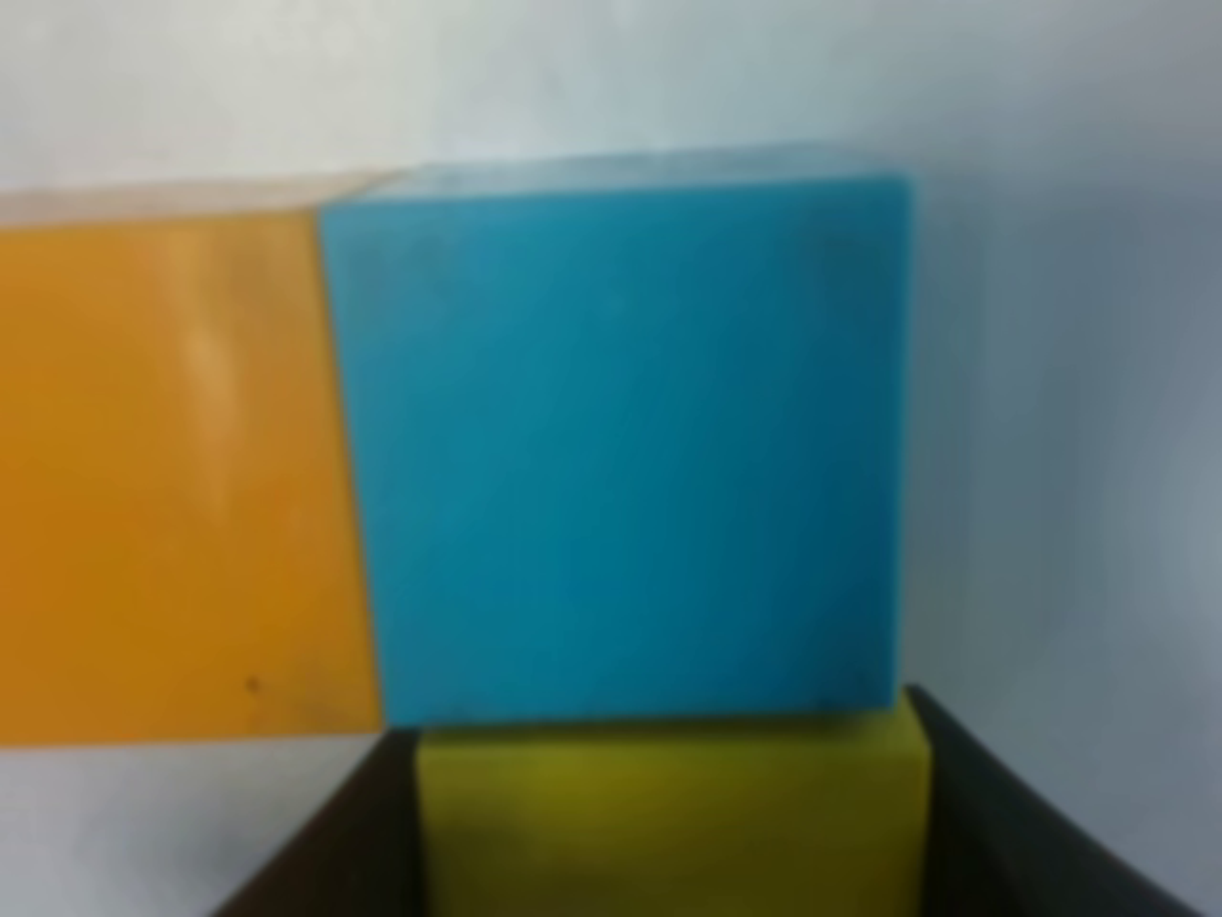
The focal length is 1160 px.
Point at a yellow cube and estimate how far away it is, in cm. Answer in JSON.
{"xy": [667, 820], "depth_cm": 10.2}
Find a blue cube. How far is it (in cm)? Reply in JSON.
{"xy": [621, 440], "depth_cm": 8.7}
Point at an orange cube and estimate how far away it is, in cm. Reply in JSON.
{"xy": [182, 480], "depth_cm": 9.4}
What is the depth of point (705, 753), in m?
0.100
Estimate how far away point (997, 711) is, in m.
0.150
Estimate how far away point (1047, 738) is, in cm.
10.6
